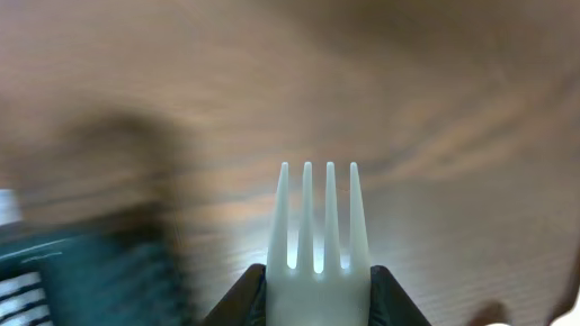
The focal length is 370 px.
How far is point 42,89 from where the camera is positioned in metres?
0.280

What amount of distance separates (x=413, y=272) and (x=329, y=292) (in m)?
0.178

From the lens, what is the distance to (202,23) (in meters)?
0.256

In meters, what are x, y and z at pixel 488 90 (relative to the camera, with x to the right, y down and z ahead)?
(0.129, -0.047, 0.228)

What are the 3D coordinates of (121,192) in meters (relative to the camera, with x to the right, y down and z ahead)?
(-0.123, 0.022, 0.275)

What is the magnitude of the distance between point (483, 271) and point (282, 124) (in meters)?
0.169

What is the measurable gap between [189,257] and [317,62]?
0.544ft

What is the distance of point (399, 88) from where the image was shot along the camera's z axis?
0.238 m

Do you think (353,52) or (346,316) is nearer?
(346,316)

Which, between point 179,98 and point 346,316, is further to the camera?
point 179,98

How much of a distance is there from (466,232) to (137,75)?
0.253 m

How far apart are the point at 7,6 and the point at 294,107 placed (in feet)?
0.740

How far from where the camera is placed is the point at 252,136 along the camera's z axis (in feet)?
0.840

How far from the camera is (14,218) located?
0.952ft

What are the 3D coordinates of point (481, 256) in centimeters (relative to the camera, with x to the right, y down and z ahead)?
(12.8, 6.3, 23.6)

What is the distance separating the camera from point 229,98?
25.7 centimetres

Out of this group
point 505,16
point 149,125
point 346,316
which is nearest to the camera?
point 346,316

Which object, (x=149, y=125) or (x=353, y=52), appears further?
(x=149, y=125)

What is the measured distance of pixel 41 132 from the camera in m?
0.282

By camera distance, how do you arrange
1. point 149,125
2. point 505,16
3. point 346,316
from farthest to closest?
point 149,125, point 505,16, point 346,316

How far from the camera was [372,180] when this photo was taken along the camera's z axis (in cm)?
24.5

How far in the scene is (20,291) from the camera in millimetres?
263
